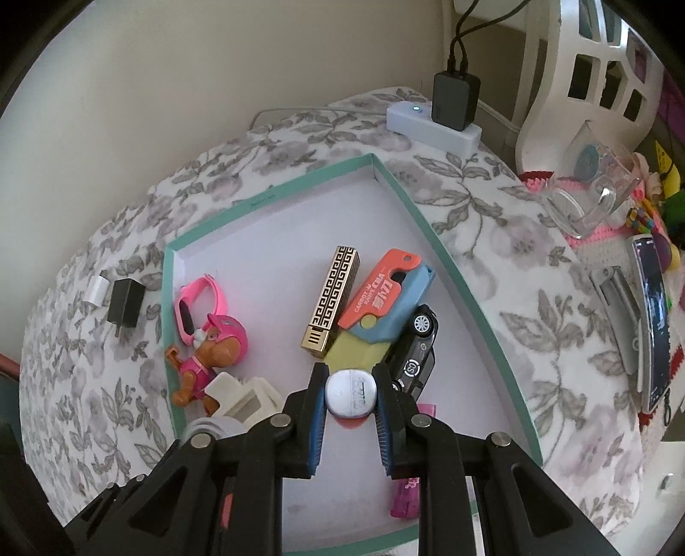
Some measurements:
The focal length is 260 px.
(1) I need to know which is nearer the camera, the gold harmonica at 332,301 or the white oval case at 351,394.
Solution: the white oval case
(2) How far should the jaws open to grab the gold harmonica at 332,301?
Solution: about 1.9 cm
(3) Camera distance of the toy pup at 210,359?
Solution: about 15.9 cm
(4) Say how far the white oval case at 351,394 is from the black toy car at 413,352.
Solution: about 6.0 cm
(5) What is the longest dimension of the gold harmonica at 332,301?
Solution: about 8.1 cm
